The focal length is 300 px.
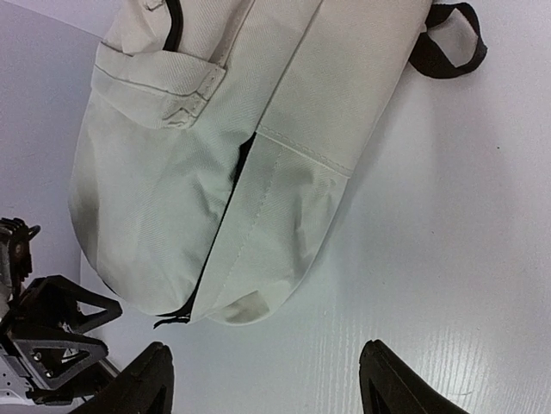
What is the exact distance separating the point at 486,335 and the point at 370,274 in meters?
0.094

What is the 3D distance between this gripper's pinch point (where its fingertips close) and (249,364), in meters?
0.189

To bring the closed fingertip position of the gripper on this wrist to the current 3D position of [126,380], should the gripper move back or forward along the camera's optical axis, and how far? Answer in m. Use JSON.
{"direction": "back", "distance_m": 0.028}

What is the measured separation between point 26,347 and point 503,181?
360 mm

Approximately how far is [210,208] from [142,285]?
0.096 meters

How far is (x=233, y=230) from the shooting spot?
0.540ft

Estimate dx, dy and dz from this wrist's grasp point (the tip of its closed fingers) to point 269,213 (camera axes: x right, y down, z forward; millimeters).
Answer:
(-2, -48, 70)

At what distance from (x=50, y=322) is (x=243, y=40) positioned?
0.956 ft

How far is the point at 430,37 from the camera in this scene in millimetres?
179

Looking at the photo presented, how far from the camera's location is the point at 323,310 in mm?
219

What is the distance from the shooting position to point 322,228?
7.41 inches

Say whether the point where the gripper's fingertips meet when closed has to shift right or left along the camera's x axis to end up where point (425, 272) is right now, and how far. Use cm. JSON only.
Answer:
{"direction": "right", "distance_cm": 10.1}

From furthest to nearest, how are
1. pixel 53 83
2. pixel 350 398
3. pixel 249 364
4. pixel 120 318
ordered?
pixel 53 83 → pixel 120 318 → pixel 249 364 → pixel 350 398

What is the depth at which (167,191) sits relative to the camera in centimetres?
16.2

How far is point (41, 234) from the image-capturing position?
0.536m

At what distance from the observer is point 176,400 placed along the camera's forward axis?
31.8 cm

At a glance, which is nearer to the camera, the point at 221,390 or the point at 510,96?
the point at 510,96

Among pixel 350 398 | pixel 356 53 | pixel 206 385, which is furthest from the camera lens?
pixel 206 385

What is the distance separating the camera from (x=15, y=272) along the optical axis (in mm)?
180

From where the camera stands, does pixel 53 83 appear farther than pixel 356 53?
Yes

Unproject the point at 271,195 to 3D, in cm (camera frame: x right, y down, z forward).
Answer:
(0.1, -0.7, 16.0)

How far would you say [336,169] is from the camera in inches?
6.58

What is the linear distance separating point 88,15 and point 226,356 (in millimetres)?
804

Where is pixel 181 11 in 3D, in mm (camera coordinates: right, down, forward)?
(-46, -103, 128)

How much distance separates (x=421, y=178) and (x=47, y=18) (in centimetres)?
88.8

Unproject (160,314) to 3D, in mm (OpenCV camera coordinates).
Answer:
(-84, 82, 209)

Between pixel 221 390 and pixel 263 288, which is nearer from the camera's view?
pixel 263 288
